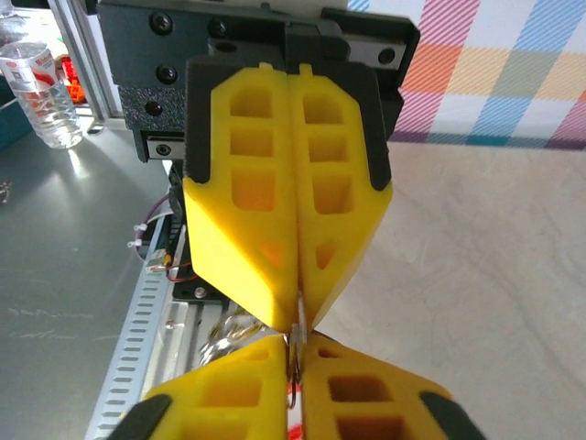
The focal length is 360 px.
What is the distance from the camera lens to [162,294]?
17.42 inches

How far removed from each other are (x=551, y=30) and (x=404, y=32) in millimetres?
662

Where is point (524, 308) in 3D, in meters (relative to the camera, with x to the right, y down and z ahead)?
(0.301, 0.111, 0.456)

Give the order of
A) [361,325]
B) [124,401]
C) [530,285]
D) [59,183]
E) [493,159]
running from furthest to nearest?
[493,159] → [59,183] → [530,285] → [361,325] → [124,401]

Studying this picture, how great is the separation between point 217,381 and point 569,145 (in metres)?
0.951

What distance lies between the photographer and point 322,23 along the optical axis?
0.111 m

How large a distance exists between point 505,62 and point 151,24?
0.716m

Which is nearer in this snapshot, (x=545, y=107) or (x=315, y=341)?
(x=315, y=341)

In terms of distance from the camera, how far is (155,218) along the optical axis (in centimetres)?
52.4

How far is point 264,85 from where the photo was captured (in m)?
0.091

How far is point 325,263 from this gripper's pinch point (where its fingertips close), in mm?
29

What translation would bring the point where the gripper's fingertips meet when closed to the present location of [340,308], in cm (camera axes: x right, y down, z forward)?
(6.2, 7.2, 35.1)

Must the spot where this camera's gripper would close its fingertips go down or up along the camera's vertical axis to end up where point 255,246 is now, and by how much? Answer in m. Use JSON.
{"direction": "up", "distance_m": 0.030}

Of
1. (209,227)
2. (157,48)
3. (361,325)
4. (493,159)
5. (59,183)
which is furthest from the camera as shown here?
(493,159)

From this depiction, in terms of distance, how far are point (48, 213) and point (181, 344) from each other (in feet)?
0.980

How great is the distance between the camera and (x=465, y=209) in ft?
1.884

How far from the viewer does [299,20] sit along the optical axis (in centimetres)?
11.1

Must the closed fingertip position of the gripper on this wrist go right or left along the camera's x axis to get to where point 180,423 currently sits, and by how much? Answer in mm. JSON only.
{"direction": "left", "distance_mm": 19}

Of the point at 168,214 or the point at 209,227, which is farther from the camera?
the point at 168,214

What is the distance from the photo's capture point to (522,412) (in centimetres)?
37.3

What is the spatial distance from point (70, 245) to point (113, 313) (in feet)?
0.431

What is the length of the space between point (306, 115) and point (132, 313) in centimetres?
40.3

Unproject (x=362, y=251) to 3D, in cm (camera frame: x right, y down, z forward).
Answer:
(1.7, 0.7, 8.5)

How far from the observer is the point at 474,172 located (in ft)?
2.095

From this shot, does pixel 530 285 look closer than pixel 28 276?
No

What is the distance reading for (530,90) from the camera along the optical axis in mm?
672

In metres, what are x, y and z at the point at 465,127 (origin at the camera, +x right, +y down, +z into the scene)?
(0.363, -0.192, 0.734)
